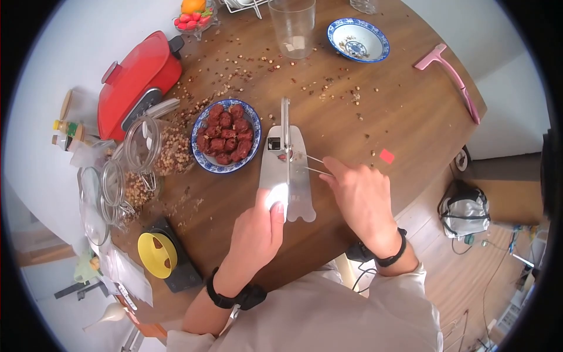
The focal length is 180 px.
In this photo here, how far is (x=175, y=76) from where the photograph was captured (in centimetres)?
35.5

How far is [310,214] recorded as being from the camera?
340mm

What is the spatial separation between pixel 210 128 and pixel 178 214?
22.6 centimetres

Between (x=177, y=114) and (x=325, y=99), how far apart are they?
355 mm

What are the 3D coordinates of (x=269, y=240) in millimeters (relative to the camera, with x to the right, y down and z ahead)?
(-15, 87, 232)

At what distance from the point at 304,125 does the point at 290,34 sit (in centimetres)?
23.6

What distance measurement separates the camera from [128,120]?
328mm

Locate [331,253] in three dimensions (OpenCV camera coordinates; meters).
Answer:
(0.105, 0.162, 0.340)

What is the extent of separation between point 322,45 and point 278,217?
39.3 cm

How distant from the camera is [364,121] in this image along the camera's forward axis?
0.33 meters

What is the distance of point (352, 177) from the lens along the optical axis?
212 mm

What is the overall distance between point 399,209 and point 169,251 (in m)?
0.51

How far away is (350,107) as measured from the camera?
33.2cm

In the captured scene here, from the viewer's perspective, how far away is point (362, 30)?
306 mm

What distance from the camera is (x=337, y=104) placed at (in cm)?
33.6

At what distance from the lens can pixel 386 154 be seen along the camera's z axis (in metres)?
0.32

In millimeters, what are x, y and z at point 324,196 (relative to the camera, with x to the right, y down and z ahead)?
(86, 40, 344)
